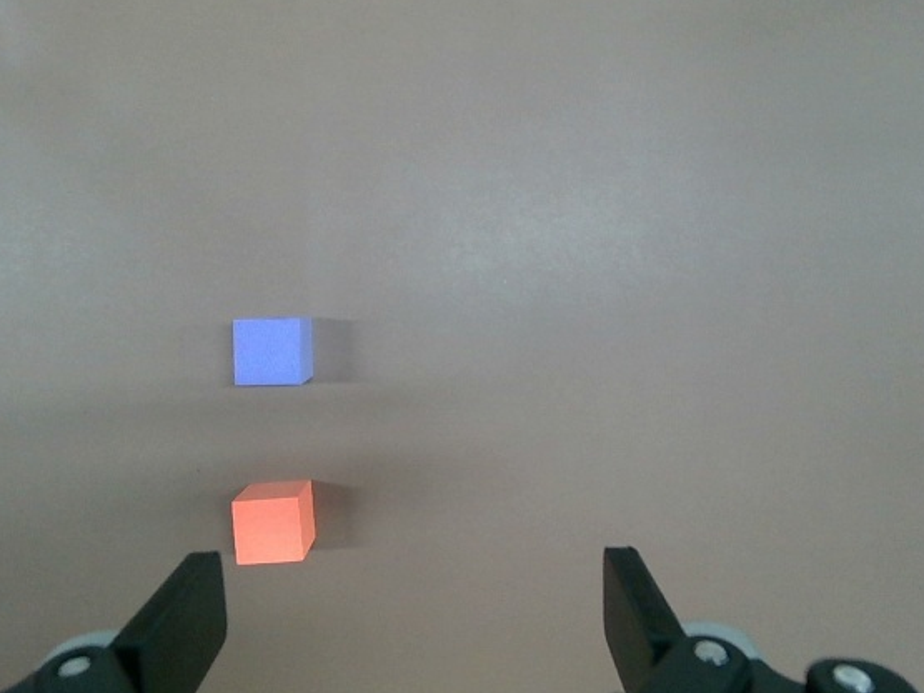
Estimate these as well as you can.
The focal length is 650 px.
1. How far must I translate sideways so my jaws align with the blue block?
A: 15.0 cm to the right
B: 15.0 cm to the left
B
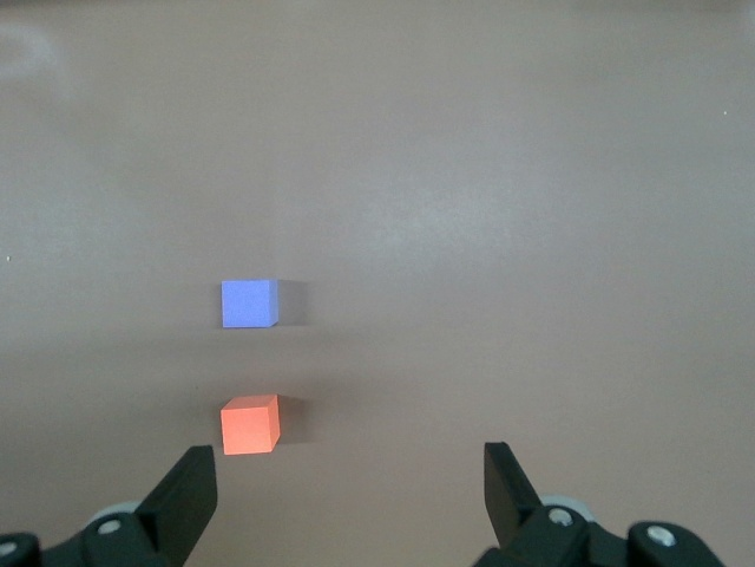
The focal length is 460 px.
2. How far must I translate sideways so my jaws align with the blue block?
A: 15.0 cm to the left
B: 15.0 cm to the right
A
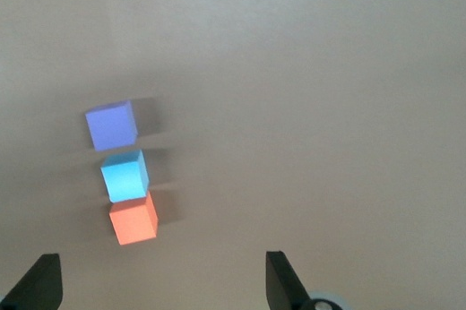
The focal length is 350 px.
3. How far must I translate sideways so my jaws align with the blue block seen at (124, 170)?
A: 8.4 cm to the left
B: 8.4 cm to the right
A
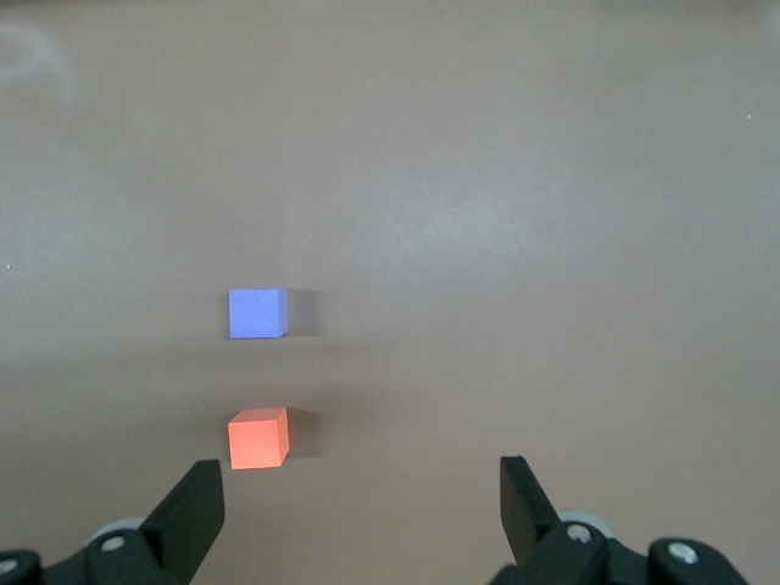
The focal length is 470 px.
4. How far must I translate sideways so my jaws align with the blue block?
A: 15.0 cm to the left
B: 15.0 cm to the right
A
